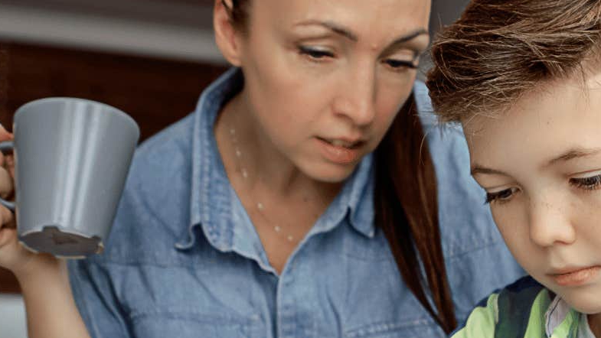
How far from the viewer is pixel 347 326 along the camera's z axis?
4.39 feet

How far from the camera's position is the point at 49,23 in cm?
456

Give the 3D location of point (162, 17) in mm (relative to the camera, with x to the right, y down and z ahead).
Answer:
(-620, -681, 4818)

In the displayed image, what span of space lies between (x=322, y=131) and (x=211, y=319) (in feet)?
0.91

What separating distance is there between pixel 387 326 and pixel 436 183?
19 centimetres

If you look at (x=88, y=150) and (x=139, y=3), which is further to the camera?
(x=139, y=3)

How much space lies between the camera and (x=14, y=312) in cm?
422

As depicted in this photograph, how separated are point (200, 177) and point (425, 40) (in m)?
0.34

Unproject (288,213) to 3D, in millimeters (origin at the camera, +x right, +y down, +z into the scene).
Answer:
(-17, 61, 1448)

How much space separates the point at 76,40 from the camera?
4.61 m

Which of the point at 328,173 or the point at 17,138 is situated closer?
the point at 17,138

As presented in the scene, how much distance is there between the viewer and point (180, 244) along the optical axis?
4.43ft

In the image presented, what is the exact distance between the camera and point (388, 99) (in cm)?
125

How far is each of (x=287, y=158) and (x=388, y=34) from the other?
276mm

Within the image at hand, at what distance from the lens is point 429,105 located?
1.23 meters

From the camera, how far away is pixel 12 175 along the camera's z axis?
1.01 m

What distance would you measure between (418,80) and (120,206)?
464 mm

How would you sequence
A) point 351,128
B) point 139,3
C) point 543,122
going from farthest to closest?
1. point 139,3
2. point 351,128
3. point 543,122

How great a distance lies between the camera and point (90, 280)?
1331 mm

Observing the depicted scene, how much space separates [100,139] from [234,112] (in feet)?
2.05

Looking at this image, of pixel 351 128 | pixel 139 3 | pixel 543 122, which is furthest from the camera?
pixel 139 3

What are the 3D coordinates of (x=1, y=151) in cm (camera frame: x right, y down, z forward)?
(-29, -2, 101)
